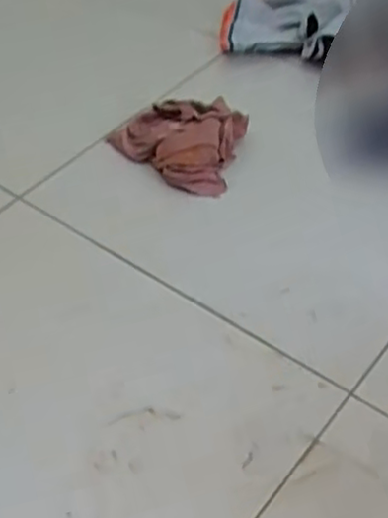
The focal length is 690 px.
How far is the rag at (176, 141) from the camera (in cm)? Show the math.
Endpoints: (104, 139), (242, 139)
Physical size ≈ 15.1 cm
Size in pixels = 242 − 104 = 138 px
Depth = focal length × physical size / size in pixels = 690 × 15.1 / 138 = 75.5 cm
